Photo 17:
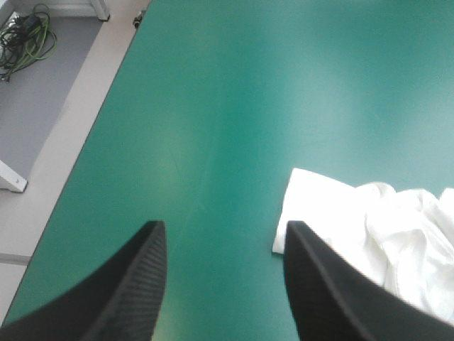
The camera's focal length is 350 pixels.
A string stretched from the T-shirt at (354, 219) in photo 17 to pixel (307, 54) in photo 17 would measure 29.2 cm.
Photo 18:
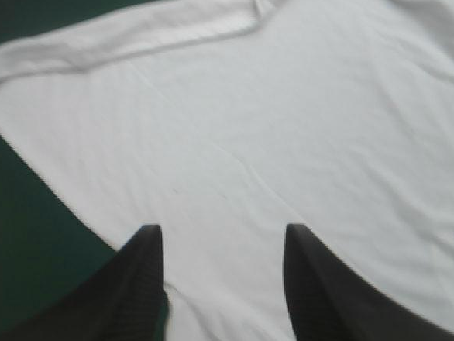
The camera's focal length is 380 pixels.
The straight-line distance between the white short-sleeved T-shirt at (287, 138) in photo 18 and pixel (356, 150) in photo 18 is 7.6 cm.
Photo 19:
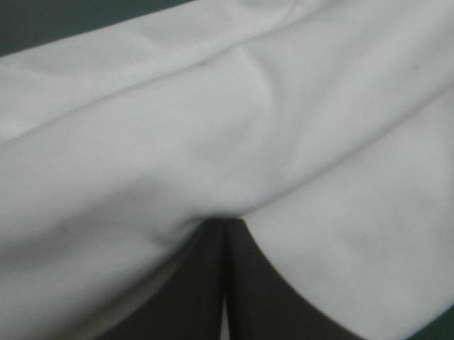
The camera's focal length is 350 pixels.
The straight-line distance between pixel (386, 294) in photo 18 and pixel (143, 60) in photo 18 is 36.7 cm.
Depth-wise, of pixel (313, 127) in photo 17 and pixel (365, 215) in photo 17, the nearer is pixel (365, 215) in photo 17.
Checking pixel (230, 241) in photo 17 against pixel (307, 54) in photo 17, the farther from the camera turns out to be pixel (307, 54) in photo 17.
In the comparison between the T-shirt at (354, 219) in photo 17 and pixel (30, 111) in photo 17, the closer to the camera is the T-shirt at (354, 219) in photo 17.
